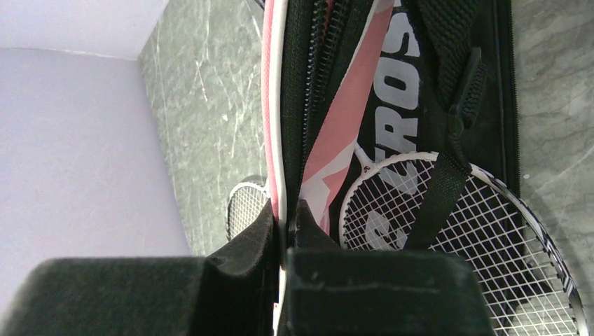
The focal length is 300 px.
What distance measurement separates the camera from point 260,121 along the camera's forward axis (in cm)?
45.7

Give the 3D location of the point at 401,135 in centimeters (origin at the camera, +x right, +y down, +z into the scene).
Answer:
(9.7, -3.0, 29.7)

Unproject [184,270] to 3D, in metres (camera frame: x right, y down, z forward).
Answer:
(-0.013, 0.011, 0.032)

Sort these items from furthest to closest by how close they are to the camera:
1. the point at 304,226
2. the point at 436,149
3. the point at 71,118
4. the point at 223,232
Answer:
the point at 71,118
the point at 223,232
the point at 436,149
the point at 304,226

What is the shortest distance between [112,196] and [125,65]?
13.33 inches

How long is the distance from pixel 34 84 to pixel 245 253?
81.2 centimetres

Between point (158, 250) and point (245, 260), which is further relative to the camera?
point (158, 250)

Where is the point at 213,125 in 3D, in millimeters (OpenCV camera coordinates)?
(-163, -75, 556)

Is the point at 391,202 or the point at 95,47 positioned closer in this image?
the point at 391,202

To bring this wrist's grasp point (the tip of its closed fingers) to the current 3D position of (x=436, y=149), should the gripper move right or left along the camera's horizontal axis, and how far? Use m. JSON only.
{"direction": "right", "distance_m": 0.126}

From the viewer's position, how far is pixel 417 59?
0.267 meters

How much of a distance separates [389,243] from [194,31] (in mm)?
484

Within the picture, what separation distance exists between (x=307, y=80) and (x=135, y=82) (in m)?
0.837

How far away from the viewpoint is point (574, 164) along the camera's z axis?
21.3 centimetres

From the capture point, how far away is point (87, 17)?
1.937 feet

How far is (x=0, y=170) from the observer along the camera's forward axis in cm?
57.4

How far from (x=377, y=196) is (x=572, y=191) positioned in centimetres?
16.2

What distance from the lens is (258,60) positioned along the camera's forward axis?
0.434 metres

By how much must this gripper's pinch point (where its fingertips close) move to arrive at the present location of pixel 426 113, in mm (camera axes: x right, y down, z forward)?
(117, -67, 121)

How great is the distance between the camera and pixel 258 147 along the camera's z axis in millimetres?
472

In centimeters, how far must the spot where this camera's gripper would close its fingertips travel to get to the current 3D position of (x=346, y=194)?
20.8

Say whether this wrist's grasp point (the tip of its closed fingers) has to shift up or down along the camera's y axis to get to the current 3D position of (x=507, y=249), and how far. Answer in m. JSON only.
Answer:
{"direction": "down", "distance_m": 0.049}

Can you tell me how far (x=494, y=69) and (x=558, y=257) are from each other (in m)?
0.146

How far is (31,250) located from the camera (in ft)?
1.895

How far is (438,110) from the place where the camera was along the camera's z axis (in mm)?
262

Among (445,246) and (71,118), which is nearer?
(445,246)

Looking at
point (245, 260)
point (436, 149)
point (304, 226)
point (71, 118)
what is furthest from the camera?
point (71, 118)
